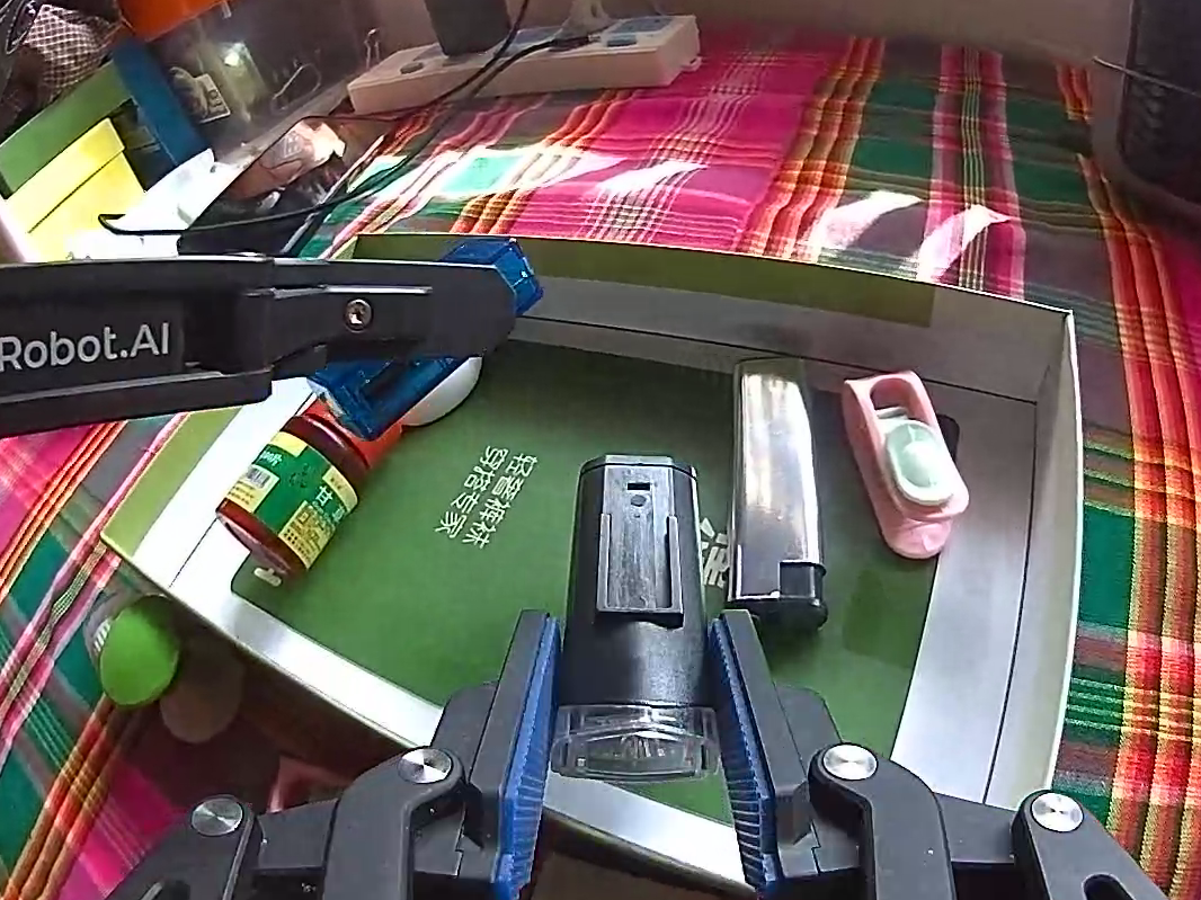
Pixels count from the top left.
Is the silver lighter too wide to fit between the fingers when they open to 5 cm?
nope
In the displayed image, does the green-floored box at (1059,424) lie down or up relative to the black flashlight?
up
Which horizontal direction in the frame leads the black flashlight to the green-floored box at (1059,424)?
right
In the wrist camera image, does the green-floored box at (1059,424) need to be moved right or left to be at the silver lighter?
left
